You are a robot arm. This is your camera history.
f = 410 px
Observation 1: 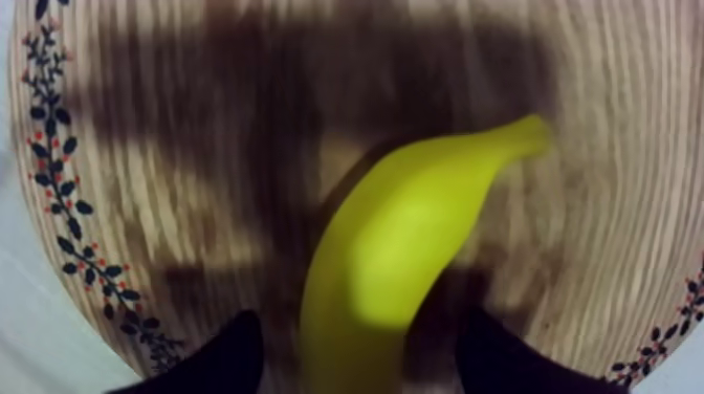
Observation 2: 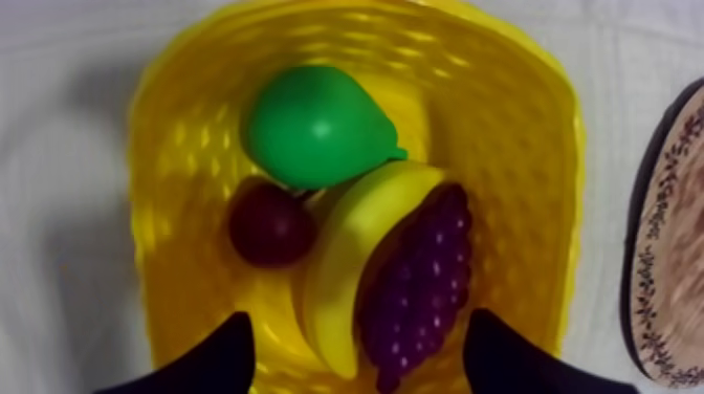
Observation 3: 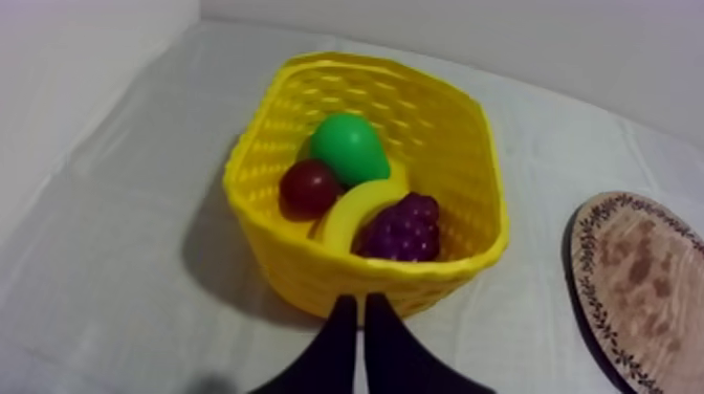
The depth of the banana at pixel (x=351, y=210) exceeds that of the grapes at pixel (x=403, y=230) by 1.9 inches.
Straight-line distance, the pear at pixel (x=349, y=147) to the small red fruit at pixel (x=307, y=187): 2.1 inches.
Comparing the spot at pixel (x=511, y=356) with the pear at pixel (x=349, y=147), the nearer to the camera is the spot at pixel (x=511, y=356).
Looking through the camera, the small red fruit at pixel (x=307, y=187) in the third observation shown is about 13.2 inches away.
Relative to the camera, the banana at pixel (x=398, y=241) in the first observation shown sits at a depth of 3.9 inches.
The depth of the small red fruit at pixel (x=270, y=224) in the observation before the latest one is 8.5 inches.
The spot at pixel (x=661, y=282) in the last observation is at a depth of 13.6 inches.
